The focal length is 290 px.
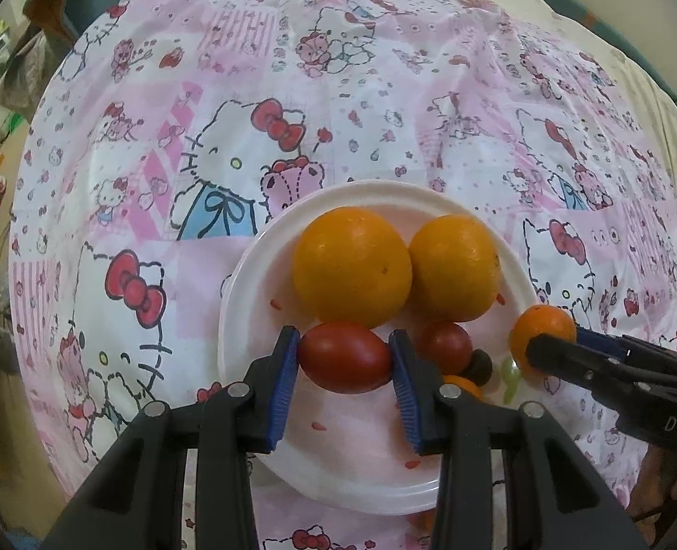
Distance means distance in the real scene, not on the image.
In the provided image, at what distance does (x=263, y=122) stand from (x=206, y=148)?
49 millimetres

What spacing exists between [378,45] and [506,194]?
0.215m

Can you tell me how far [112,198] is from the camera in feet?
0.464

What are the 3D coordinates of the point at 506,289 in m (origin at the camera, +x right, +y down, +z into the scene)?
(0.117, 0.011, 0.176)

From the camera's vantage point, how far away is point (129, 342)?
0.397ft

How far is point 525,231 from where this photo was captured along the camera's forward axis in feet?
0.639

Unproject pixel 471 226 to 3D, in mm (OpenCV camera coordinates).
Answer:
(73, -26, 145)

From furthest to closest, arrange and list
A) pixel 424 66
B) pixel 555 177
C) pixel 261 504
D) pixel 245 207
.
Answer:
pixel 424 66 > pixel 555 177 > pixel 245 207 > pixel 261 504

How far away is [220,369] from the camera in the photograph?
0.124 meters

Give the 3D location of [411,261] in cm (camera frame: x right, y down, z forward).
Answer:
(3.8, -0.7, 14.8)

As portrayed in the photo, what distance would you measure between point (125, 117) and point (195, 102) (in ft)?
0.215

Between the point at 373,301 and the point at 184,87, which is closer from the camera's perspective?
the point at 373,301

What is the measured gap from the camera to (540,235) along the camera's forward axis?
194 mm

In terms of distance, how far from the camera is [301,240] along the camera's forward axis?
0.444ft

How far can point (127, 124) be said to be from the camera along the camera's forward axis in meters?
0.166

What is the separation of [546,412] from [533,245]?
17.4cm

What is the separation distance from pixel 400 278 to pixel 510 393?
0.111 m

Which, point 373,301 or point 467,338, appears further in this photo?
point 467,338

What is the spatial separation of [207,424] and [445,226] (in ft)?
0.464

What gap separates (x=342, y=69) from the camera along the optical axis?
229 millimetres

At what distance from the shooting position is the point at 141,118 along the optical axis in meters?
0.173

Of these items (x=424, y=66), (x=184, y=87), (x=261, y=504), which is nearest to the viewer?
(x=261, y=504)
